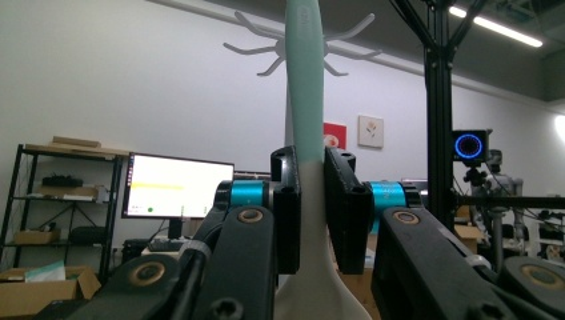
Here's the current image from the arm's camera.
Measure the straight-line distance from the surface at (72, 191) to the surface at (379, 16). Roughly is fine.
The straight-line distance between the surface at (72, 191) and the surface at (379, 16) is 4.1 m.
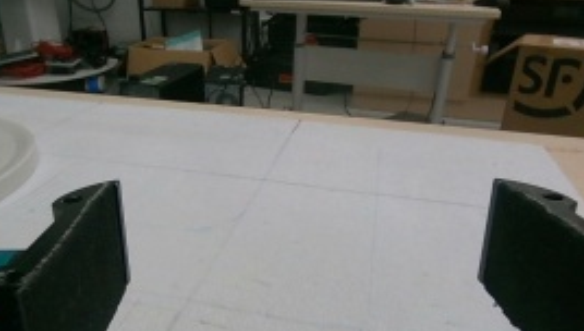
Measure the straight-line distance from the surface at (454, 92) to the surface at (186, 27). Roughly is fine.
The straight-line distance between the surface at (454, 92) and the surface at (186, 27) is 1.8 m.
